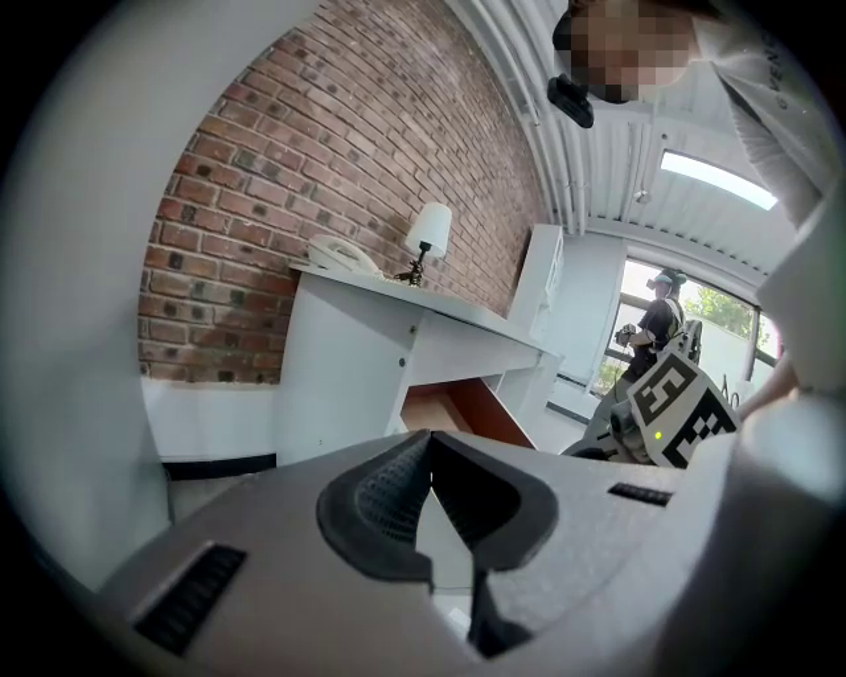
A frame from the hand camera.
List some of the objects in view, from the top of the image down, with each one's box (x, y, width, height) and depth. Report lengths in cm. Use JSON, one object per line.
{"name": "white desk lamp", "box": [395, 204, 57, 83], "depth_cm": 63.9}
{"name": "tall white cabinet", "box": [508, 225, 55, 117], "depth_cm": 158.9}
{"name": "white telephone", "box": [308, 234, 74, 42], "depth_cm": 42.1}
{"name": "open wooden drawer", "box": [401, 378, 134, 72], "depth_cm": 44.7}

